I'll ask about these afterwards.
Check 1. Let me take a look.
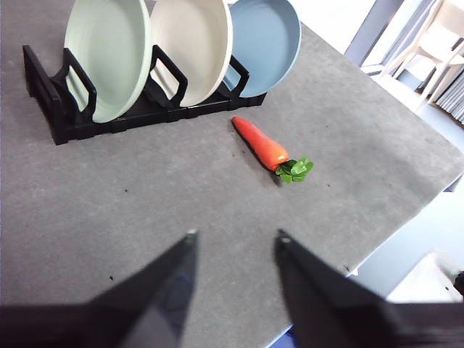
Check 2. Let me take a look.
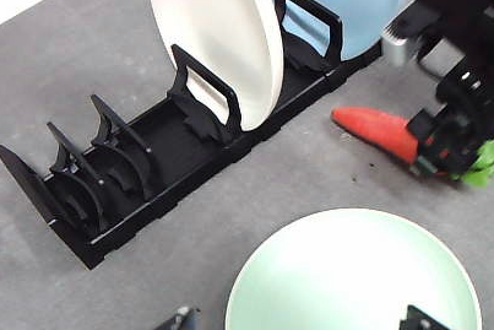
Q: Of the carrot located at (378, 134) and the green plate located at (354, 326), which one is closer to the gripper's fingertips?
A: The green plate.
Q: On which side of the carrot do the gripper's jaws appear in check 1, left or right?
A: Left.
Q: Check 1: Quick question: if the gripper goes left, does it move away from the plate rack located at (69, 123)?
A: No.
